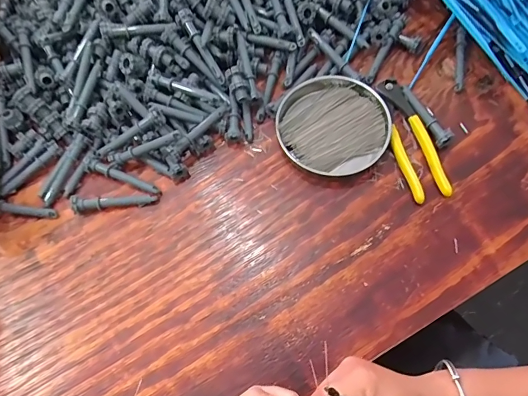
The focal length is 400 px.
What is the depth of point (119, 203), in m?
0.455
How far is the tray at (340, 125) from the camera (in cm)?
48.1
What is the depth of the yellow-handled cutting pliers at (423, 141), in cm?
47.5
